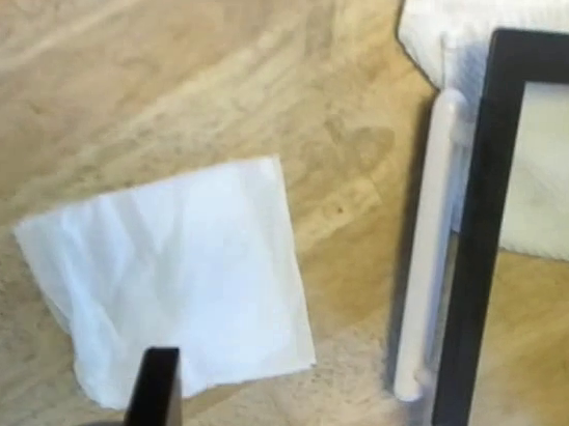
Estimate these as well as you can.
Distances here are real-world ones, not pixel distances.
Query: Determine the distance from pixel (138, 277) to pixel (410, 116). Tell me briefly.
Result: Straight line: 19.7 centimetres.
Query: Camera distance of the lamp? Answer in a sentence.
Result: I can't tell, because I don't see any lamp.
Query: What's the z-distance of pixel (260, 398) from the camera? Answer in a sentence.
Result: It's roughly 51.6 centimetres from the lens.
